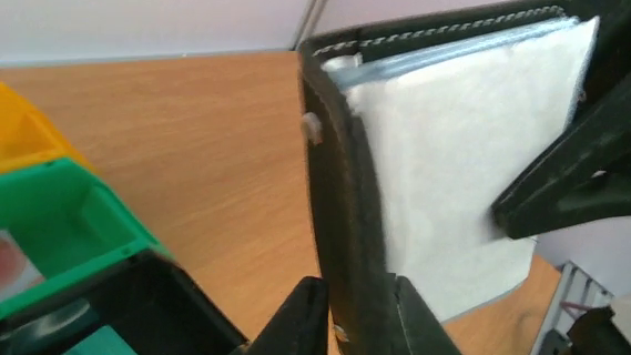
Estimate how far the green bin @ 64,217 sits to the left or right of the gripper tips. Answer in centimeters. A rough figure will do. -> Left 28 cm
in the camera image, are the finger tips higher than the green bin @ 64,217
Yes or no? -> No
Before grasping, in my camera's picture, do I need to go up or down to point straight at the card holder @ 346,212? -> Up
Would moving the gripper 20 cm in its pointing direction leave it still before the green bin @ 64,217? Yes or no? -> Yes
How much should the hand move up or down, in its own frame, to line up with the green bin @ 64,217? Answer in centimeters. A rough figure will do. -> Down 17 cm
